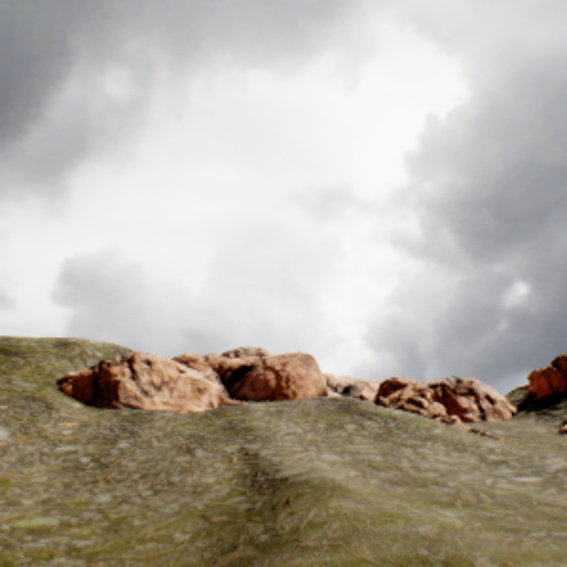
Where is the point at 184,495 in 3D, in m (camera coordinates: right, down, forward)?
(-4.44, 9.90, 28.20)

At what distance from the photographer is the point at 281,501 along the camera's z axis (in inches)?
933

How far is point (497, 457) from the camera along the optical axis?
3424 cm

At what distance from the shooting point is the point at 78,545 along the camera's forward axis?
23309 mm

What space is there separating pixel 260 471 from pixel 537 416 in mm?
33032

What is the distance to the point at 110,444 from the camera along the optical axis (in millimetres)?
40436

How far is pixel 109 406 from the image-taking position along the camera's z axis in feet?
176

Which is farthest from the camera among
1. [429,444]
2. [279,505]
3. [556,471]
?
[429,444]

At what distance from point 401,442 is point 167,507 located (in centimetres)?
1587

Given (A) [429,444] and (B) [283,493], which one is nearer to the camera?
(B) [283,493]

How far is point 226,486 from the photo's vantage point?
2853 centimetres

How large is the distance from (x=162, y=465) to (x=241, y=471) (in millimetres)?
6103

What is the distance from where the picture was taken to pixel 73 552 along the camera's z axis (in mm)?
22539

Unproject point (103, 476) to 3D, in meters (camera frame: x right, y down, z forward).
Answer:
(-9.57, 10.56, 33.28)

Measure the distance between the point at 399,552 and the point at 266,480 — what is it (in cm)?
1054

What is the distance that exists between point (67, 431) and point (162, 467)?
13.9 metres

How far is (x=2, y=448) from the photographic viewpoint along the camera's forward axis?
3805 centimetres

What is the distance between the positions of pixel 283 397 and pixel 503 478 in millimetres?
27362

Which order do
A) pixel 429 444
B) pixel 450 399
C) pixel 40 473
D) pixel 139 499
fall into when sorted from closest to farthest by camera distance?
1. pixel 139 499
2. pixel 40 473
3. pixel 429 444
4. pixel 450 399

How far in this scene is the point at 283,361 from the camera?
59.1m

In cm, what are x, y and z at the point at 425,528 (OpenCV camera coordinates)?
(476, 818, 1972)

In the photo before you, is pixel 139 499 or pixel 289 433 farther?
pixel 289 433

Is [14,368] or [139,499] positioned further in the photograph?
[14,368]
